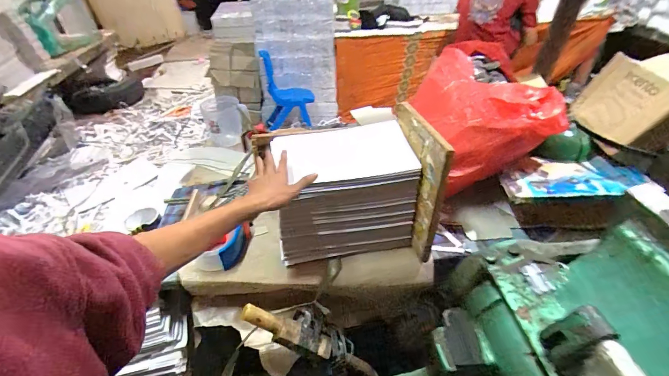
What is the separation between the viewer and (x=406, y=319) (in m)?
0.959

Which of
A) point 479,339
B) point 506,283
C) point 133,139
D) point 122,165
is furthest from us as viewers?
point 133,139

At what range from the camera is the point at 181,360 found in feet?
2.532

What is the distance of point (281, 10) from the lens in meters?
1.977

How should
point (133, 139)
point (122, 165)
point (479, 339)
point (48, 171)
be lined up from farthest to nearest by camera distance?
point (133, 139) → point (122, 165) → point (48, 171) → point (479, 339)

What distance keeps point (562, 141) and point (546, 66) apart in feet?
1.672

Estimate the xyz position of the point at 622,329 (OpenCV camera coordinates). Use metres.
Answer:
(0.412, 0.202, 0.483)

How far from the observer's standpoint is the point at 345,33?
2.257 m

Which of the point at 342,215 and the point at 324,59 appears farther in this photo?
the point at 324,59

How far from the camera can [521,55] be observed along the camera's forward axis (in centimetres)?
219.4

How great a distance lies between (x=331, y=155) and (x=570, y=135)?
64.9 cm

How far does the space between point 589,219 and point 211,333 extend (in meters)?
0.941

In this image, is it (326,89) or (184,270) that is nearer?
(184,270)

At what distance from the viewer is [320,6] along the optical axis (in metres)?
2.072

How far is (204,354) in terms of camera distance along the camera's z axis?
81.9 centimetres

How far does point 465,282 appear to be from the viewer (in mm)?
662

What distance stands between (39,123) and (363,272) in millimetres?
1821

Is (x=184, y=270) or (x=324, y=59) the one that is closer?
(x=184, y=270)

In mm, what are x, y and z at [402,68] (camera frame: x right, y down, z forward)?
(511, -898, 2535)

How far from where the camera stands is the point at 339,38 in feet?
7.499

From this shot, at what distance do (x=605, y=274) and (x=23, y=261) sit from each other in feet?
2.269

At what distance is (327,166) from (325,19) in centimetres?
159.1

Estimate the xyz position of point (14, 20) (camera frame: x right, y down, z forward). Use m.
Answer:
(-1.718, -0.901, 1.814)
